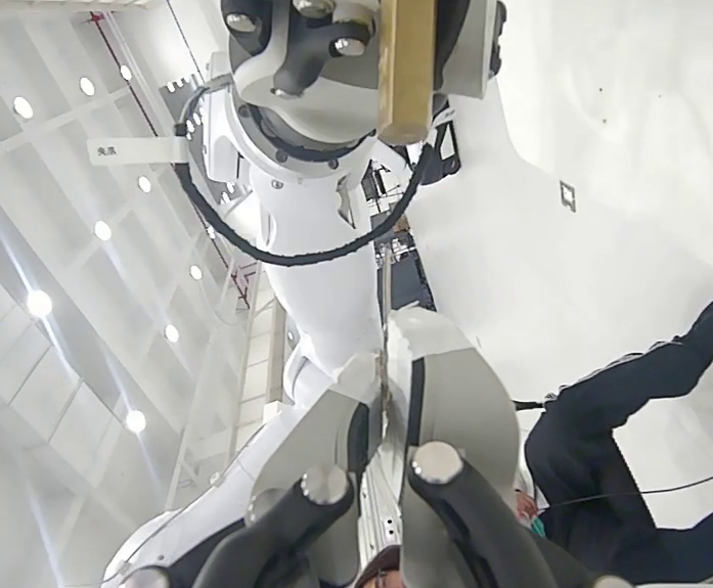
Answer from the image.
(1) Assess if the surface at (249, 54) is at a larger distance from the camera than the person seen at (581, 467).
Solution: Nope
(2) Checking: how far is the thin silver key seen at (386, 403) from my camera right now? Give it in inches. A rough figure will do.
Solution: Approximately 4 in
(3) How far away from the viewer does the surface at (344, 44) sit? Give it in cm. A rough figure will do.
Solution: Approximately 13 cm
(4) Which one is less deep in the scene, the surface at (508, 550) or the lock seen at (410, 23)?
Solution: The surface at (508, 550)
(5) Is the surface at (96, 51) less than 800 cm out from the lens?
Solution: Yep
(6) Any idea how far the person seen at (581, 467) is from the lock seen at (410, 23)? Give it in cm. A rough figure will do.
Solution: Approximately 131 cm
